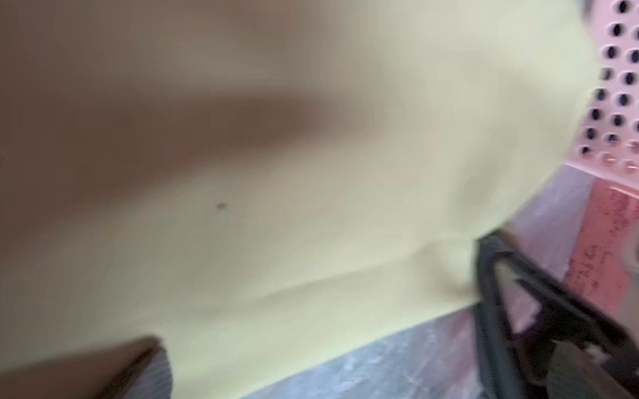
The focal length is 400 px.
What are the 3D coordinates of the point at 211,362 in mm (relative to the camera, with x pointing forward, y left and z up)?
(120, 28, -40)

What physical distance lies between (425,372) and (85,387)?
215mm

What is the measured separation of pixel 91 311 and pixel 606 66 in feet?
1.017

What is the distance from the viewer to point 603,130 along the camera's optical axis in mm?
263

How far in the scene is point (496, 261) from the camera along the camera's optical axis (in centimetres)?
20.2

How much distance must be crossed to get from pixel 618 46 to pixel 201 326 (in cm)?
29.3

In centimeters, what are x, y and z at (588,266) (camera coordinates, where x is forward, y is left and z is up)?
(56.6, -38.9, -9.0)

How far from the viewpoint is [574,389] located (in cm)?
8.6

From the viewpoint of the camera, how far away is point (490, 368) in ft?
0.695

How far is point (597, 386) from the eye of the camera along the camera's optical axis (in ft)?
0.259

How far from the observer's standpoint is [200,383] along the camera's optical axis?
0.395ft

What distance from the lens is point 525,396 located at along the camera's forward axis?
18.7 centimetres

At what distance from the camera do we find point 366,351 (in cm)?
19.8

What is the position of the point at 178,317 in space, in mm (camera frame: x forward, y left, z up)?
(105, 33, -25)

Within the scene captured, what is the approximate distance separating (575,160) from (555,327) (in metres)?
0.136

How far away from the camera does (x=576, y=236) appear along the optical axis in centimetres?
51.4
